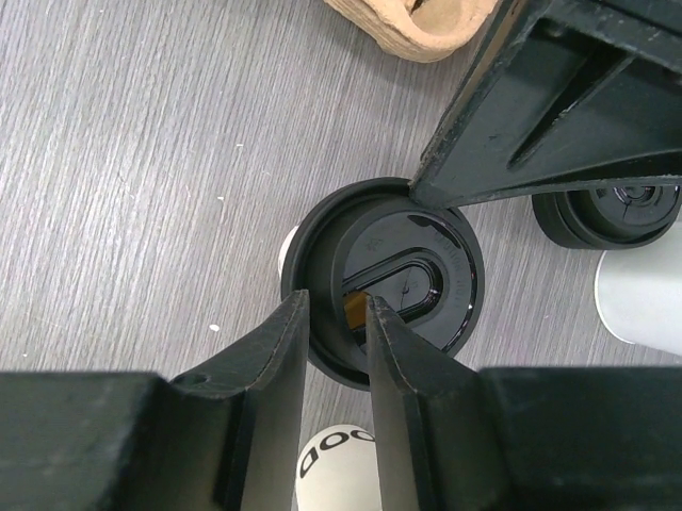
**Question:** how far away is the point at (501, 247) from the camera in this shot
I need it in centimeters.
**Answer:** 31.5

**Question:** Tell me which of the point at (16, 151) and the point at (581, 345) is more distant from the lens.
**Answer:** point at (581, 345)

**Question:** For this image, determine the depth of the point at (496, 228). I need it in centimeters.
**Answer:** 31.3

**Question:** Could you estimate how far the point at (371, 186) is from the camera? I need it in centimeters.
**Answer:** 16.3

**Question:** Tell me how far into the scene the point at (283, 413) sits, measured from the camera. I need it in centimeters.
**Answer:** 9.1

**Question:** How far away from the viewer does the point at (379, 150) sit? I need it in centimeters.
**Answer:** 28.3

